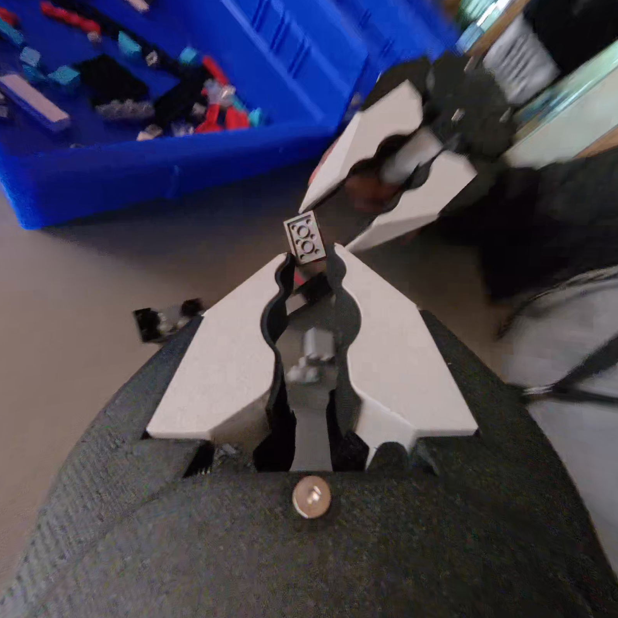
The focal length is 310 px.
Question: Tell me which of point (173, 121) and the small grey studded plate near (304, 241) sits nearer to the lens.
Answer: the small grey studded plate near (304, 241)

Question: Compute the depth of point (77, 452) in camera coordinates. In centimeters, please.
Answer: 6.3 cm

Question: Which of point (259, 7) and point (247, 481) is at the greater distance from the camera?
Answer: point (259, 7)

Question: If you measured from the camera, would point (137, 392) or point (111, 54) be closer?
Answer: point (137, 392)

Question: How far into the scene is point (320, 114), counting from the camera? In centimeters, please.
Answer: 22.8 cm

